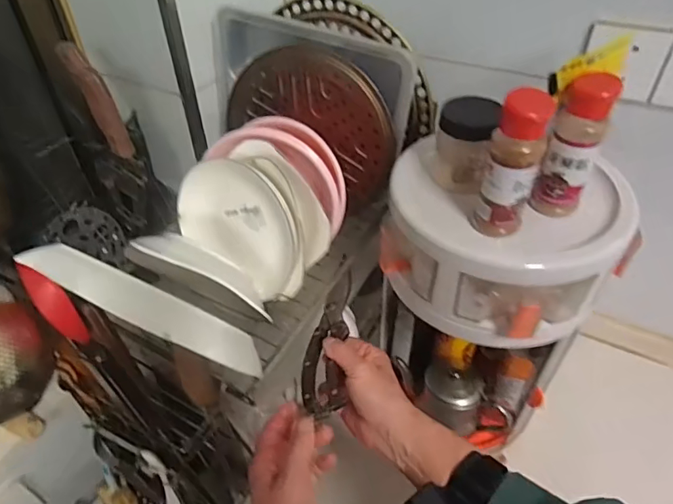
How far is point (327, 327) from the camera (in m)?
0.536
